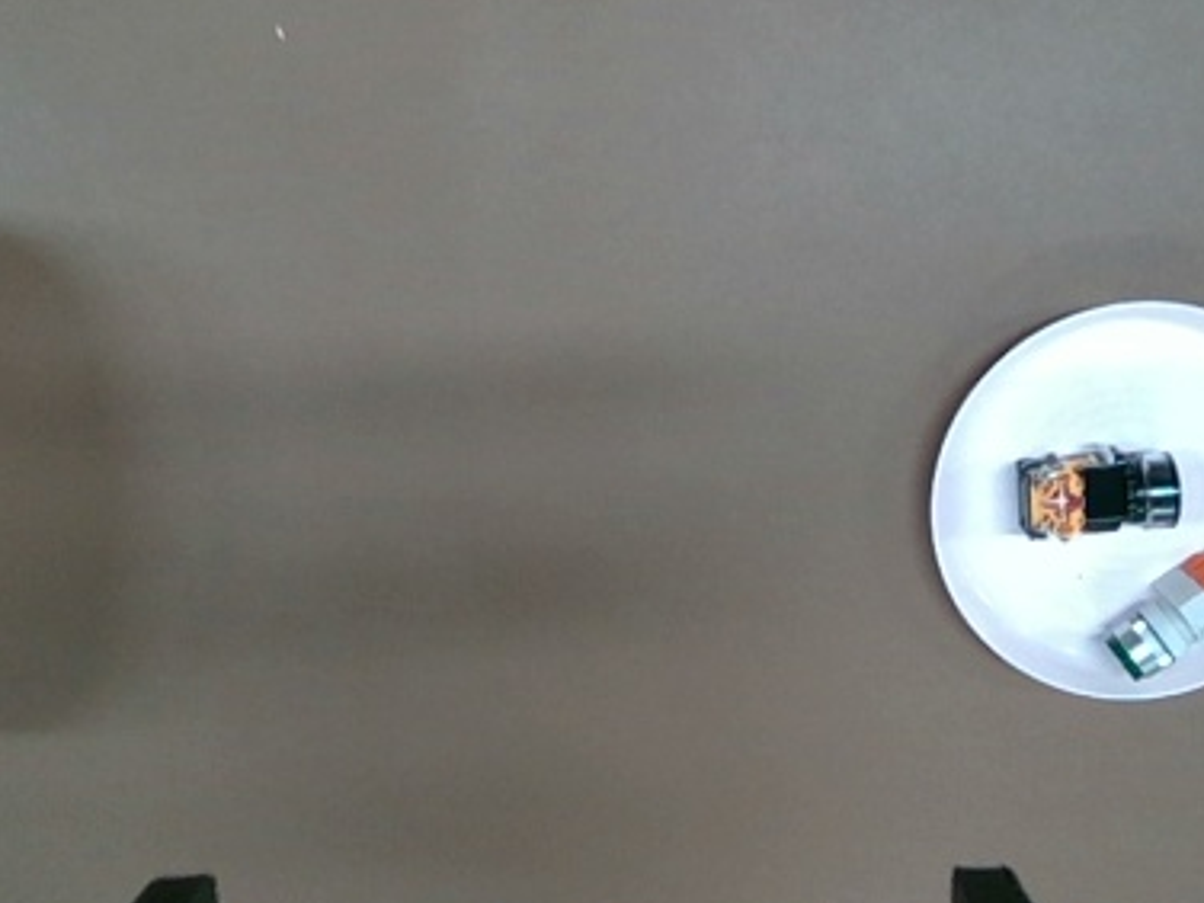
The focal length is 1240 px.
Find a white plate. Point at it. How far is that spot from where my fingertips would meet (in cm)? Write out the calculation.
Where the fingertips would meet: at (585, 895), depth ≈ 16.4 cm
White plate: at (1189, 382), depth ≈ 55.9 cm
Forward = object depth - fingertip depth = 55.9 - 16.4 = 39.5 cm
Right of the fingertips ≈ 24.7 cm
Down from the fingertips ≈ -8.7 cm
Distance = √(forward² + right² + down²) = √(39.5² + 24.7² + (-8.7)²) = 47.4 cm
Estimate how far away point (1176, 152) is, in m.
0.547
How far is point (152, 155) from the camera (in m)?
0.575
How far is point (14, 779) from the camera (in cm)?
63.7
